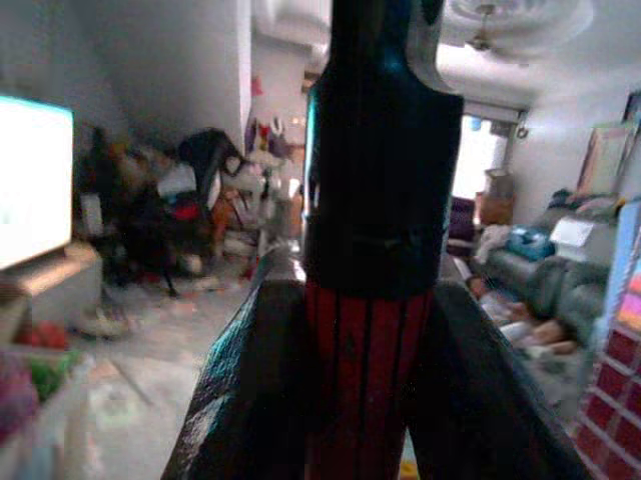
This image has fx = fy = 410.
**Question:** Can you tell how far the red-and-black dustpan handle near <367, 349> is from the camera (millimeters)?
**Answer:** 65

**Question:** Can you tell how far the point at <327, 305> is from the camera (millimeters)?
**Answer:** 63

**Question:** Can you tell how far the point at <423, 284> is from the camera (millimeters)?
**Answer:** 62

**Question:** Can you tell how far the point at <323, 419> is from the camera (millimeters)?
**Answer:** 66

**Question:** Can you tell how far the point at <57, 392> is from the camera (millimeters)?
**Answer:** 860

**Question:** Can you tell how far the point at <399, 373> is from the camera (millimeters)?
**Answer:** 67

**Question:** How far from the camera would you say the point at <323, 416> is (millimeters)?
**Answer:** 66

